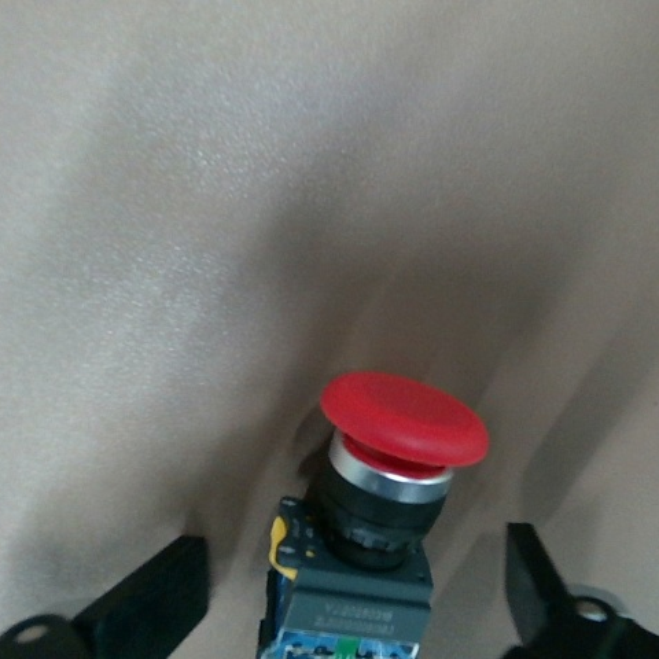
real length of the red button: 4 centimetres
